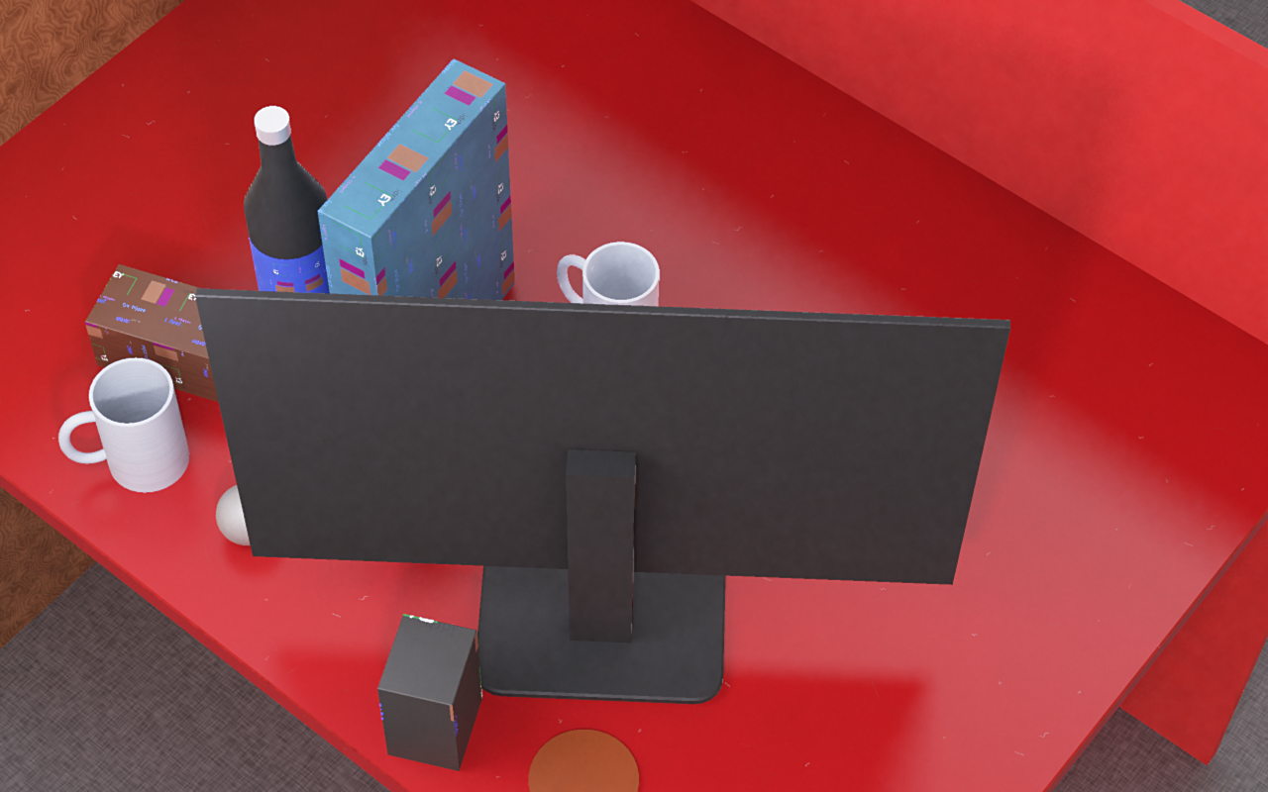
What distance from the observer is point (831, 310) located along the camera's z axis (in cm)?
245.7

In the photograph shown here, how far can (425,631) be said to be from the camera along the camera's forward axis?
2107 millimetres

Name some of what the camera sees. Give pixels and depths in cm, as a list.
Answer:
- bottle (284, 213): 225.5 cm
- box (431, 692): 207.4 cm

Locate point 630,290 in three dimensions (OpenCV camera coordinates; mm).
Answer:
(-3, -102, 2418)

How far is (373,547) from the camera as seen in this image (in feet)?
7.106

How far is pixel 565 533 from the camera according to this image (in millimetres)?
2133

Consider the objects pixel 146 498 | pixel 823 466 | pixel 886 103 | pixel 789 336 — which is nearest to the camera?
pixel 789 336

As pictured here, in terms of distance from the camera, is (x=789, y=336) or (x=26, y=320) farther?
(x=26, y=320)

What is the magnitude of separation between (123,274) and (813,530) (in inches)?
28.63

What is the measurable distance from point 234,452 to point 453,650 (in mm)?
246

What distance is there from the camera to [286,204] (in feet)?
7.383

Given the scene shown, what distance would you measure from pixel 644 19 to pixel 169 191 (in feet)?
1.762

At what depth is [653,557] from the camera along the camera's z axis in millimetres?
2161

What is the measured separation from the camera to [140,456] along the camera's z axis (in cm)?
227.9

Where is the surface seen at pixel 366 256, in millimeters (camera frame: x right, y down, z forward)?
(-230, -120, 2156)

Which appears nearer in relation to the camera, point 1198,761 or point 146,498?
point 146,498

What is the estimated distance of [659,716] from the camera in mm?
2201

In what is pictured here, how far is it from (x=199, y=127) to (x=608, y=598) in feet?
2.448
